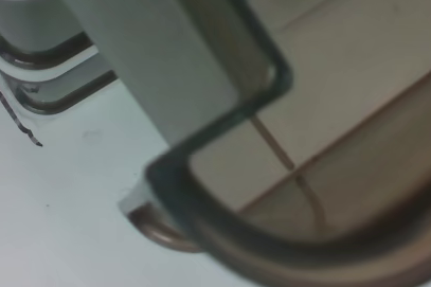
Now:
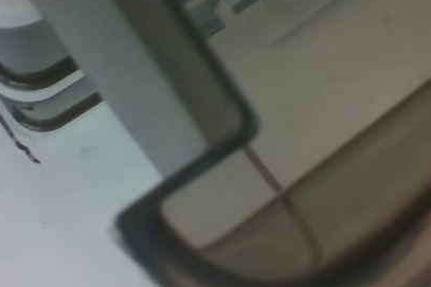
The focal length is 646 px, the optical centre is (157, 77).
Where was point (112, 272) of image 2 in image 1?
[114, 256]
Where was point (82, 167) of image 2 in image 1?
[85, 151]
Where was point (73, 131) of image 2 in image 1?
[77, 115]
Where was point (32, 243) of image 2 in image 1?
[34, 226]
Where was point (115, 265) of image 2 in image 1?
[117, 249]
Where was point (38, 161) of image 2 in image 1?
[41, 144]
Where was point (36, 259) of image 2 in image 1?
[38, 243]
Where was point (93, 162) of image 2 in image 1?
[96, 146]
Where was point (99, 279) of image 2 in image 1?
[100, 263]
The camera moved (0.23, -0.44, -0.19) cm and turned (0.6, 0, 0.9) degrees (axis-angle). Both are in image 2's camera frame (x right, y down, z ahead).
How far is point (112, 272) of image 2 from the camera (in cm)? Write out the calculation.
In image 1: (114, 256)
Lens distortion: small
Corrected for the turn = (114, 256) rotated by (-0.6, 0, -0.9) degrees = (117, 264)
Disparity in y = 264 − 272 = -8 px, too small to triangulate
Estimated depth ≈ 32.8 cm
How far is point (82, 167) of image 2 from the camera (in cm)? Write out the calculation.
In image 1: (85, 151)
Lens distortion: small
Corrected for the turn = (85, 151) rotated by (-0.6, 0, -0.9) degrees = (86, 159)
Disparity in y = 159 − 167 = -8 px, too small to triangulate
Estimated depth ≈ 33.5 cm
